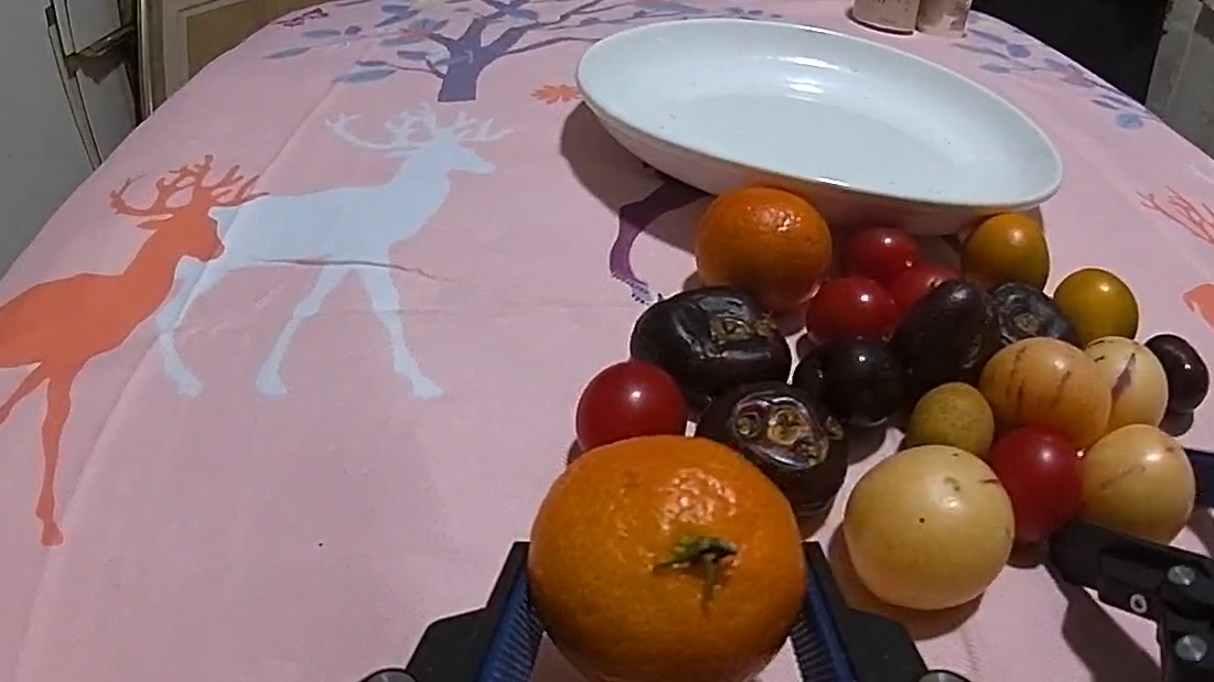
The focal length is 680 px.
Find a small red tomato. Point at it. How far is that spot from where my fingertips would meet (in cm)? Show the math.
Where the fingertips would meet: pixel (661, 571), depth ≈ 13.1 cm
Small red tomato: pixel (633, 397), depth ≈ 17.1 cm
Ahead = object depth - fingertip depth = 17.1 - 13.1 = 4.0 cm
Right of the fingertips ≈ -0.7 cm
Down from the fingertips ≈ -3.4 cm
Distance = √(ahead² + right² + down²) = √(4.0² + (-0.7)² + (-3.4)²) = 5.3 cm
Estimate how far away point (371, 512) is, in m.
0.17
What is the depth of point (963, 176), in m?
0.32
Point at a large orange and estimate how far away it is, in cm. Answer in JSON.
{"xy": [664, 555], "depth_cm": 9.4}
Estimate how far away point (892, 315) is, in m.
0.21
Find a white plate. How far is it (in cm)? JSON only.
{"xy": [884, 138], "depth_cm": 34.8}
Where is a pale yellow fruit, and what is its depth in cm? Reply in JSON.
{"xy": [927, 521], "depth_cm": 14.3}
